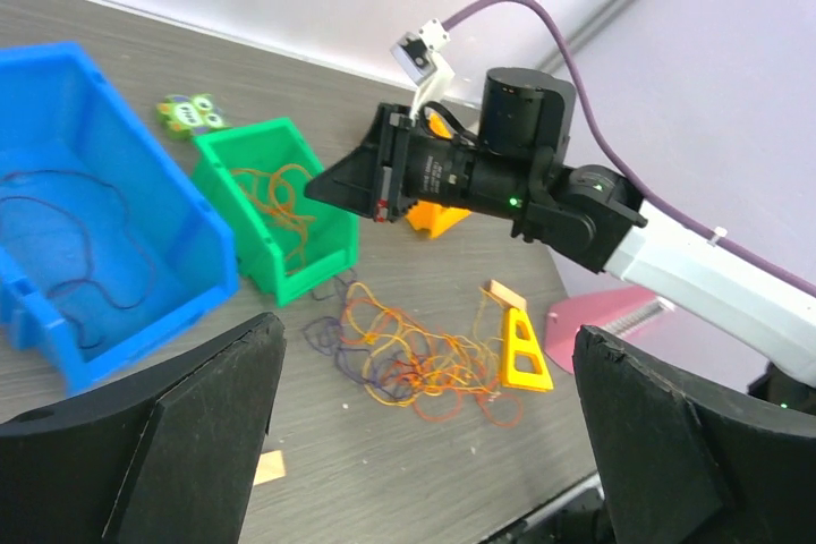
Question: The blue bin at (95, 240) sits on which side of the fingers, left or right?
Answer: Left.

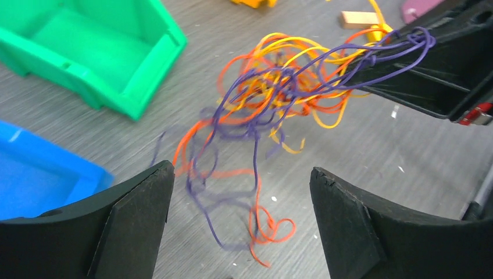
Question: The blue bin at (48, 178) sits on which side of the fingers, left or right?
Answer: Left.

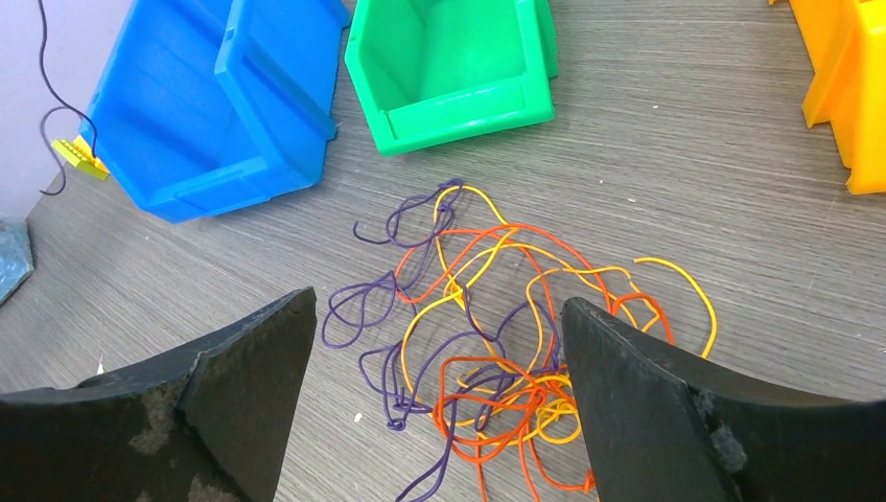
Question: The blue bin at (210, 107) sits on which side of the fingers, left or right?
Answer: Left.

